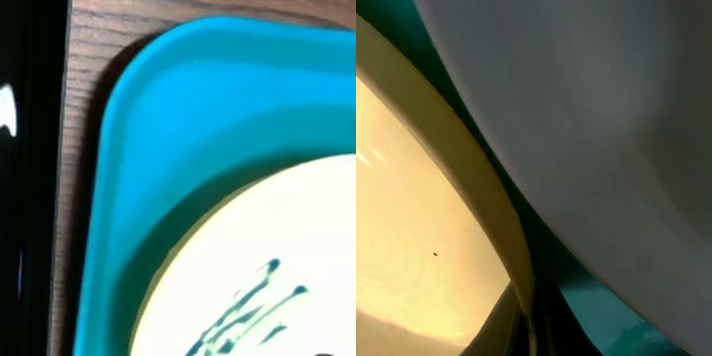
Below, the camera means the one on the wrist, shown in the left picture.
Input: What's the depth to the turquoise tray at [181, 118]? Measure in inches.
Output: Depth: 8.7 in.
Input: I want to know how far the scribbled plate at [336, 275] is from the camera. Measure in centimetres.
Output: That's 26.1 cm.
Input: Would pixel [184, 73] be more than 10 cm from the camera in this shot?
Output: yes
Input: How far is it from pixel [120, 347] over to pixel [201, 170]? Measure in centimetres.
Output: Just about 8.8 cm.
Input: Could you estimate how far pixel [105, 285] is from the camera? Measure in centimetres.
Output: 22.0 cm, roughly.
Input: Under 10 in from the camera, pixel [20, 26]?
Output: yes
